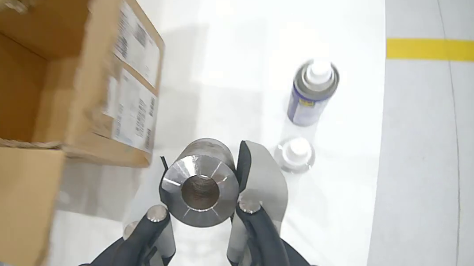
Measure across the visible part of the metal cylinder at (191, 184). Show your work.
Actual span ≈ 3.4 cm
Edges: (162, 191), (235, 176)
Span in pixels = √((235 - 162)² + (191 - 176)²) = 75 px
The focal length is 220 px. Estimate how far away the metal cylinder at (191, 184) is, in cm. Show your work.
Depth = focal length × actual span / span in pixels = 220 × 3.4 / 75 = 10.0 cm
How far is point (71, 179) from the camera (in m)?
0.41
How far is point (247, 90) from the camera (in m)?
0.34
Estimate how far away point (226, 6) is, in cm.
37.5
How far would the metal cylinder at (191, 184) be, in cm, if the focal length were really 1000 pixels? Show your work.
Depth = focal length × actual span / span in pixels = 1000 × 3.4 / 75 = 45.3 cm
